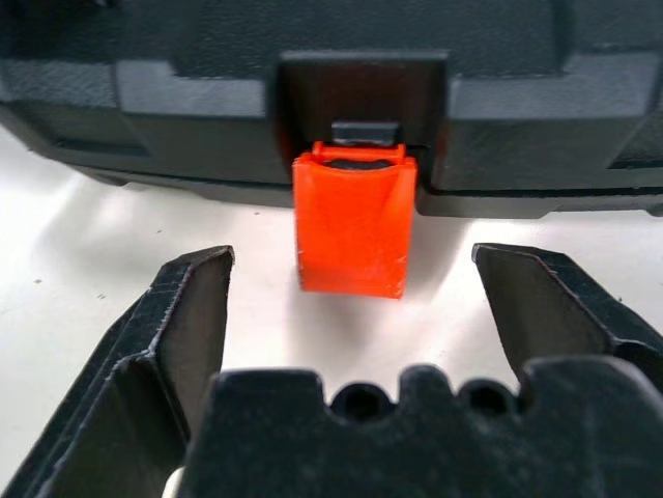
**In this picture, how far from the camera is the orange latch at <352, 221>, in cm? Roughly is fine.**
10 centimetres

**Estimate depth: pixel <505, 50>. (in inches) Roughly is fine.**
3 inches

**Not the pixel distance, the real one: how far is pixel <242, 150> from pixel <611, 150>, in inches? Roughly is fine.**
3 inches

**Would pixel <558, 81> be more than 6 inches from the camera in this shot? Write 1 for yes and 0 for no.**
0

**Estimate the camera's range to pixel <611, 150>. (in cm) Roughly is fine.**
8 centimetres

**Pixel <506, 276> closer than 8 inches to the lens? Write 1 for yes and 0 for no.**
1

